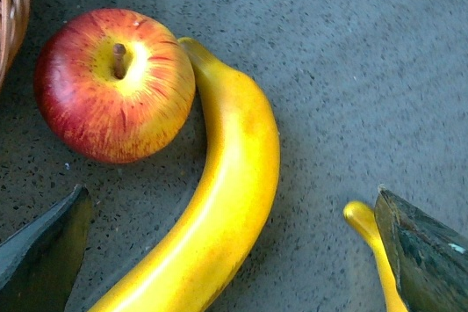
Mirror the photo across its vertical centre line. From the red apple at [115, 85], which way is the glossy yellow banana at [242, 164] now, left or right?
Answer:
Left
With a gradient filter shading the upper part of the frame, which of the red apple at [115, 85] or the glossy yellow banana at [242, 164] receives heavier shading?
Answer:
The red apple
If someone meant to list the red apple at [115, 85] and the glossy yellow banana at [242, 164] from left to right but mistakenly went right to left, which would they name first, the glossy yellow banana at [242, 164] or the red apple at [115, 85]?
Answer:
The glossy yellow banana
